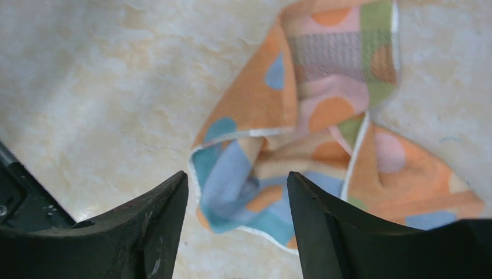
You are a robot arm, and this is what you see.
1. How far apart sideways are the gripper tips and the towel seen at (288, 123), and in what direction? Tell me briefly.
Roughly 0.042 metres right.
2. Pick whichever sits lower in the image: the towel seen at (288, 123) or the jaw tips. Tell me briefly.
In the image, the jaw tips appear lower than the towel seen at (288, 123).
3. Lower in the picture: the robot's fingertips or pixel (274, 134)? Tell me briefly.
In the picture, the robot's fingertips appear lower than pixel (274, 134).
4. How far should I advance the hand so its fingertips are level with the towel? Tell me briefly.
Close to 0.078 metres.
